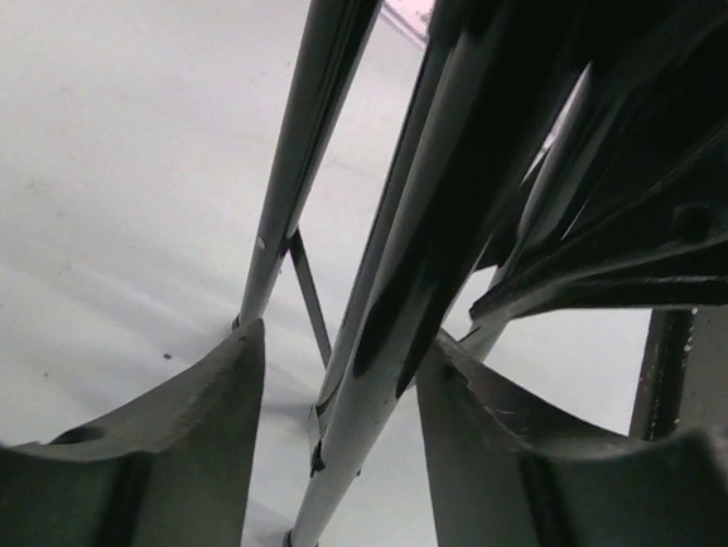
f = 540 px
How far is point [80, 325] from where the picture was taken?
32.7 centimetres
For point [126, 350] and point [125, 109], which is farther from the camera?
point [125, 109]
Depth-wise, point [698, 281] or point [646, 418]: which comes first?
point [698, 281]
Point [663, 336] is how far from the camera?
39.1 centimetres
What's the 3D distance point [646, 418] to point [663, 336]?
6.5 centimetres
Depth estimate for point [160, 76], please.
42.4 centimetres
